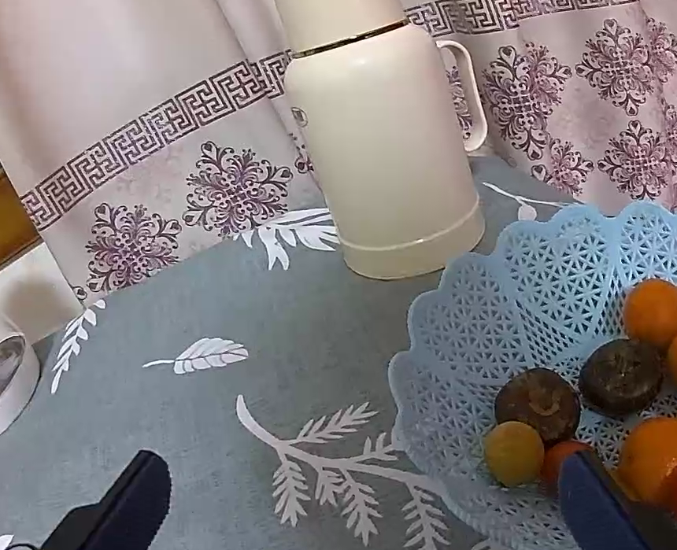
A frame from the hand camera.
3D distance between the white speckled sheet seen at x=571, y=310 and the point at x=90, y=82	white speckled sheet not visible
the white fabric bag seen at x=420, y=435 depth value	not in frame
